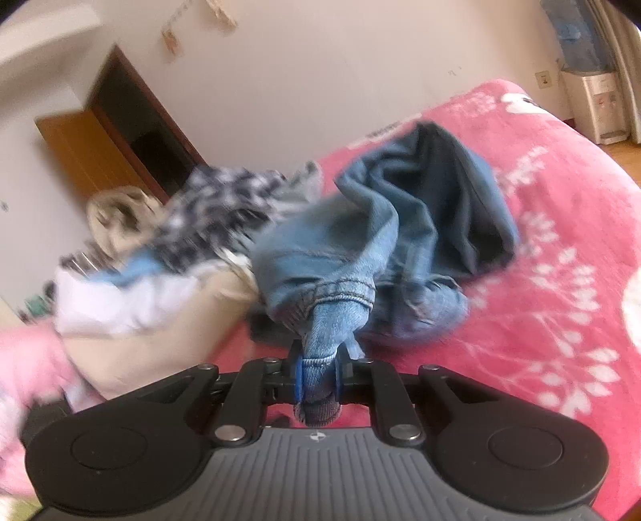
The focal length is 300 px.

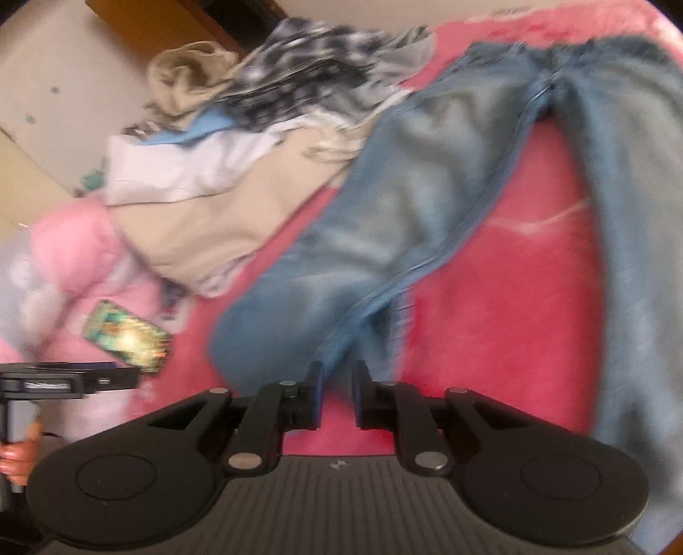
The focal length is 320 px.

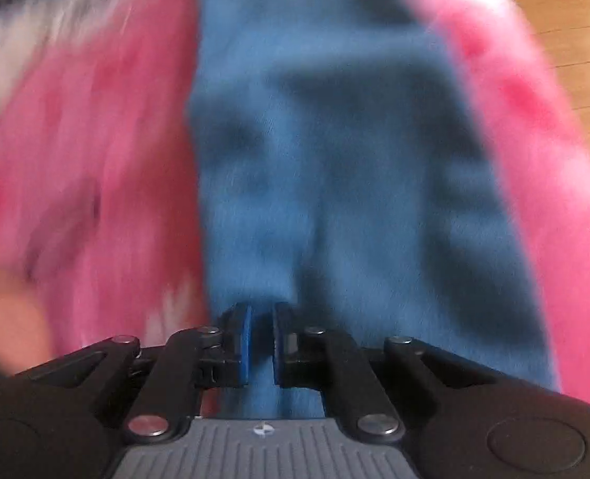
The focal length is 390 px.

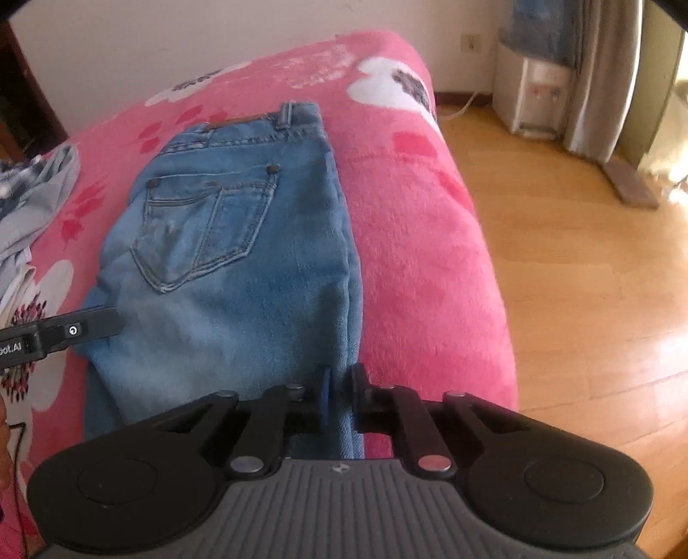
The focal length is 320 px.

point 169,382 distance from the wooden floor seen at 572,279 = 0.90m
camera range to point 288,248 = 0.20m
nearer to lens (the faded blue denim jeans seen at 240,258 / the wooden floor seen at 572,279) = The faded blue denim jeans
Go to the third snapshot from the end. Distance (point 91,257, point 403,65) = 0.60m
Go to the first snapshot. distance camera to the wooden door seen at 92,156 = 1.83m
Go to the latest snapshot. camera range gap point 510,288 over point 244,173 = 0.48m
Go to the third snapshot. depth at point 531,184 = 0.15m
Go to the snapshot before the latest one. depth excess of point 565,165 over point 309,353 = 0.05m
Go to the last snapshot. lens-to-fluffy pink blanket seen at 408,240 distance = 0.21m
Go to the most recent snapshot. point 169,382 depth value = 0.17m
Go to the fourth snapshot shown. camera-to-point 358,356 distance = 0.17m
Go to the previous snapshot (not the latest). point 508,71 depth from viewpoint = 0.17m
